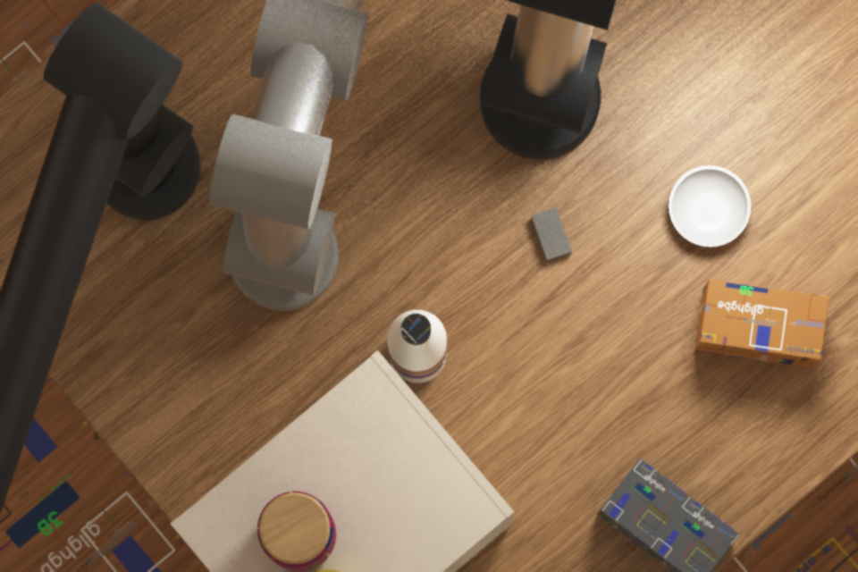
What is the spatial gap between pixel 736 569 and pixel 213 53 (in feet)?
3.49

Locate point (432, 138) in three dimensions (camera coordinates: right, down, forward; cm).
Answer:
(0.3, -15.6, 342.2)

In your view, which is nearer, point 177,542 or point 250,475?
point 250,475

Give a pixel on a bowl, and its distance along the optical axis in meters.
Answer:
(710, 206), 3.407 meters

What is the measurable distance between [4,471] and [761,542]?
133.8 centimetres

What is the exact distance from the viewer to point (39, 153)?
11.228ft

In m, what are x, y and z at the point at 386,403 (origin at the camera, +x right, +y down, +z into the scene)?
(-0.041, 0.115, 3.139)

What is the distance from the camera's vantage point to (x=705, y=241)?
11.130 ft

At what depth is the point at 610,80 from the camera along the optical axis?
11.253 ft

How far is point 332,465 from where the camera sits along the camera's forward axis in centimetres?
313.1

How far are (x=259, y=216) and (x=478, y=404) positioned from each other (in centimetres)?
46.3

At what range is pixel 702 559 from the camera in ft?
10.79

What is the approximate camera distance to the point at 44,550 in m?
4.06

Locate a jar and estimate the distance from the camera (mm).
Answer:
(297, 531), 3008 mm

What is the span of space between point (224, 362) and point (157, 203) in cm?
18.2

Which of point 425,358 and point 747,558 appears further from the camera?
point 747,558

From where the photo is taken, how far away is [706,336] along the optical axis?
331.5cm

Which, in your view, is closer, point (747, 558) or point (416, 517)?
point (416, 517)

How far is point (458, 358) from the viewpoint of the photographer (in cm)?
339.1
